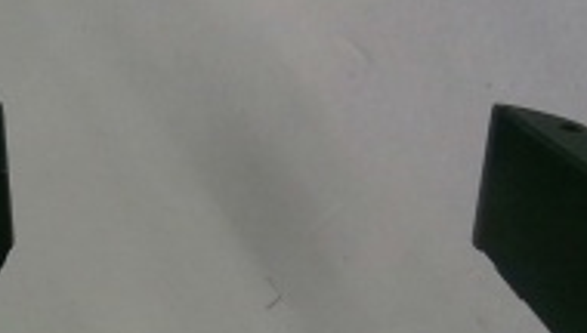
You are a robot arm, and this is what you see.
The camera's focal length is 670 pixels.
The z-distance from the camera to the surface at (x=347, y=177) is 7.0 inches.
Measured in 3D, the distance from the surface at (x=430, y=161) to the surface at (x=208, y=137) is 2.2 inches.
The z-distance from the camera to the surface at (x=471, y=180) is 7.0 inches.
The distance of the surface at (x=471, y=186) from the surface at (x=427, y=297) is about 1.2 inches.
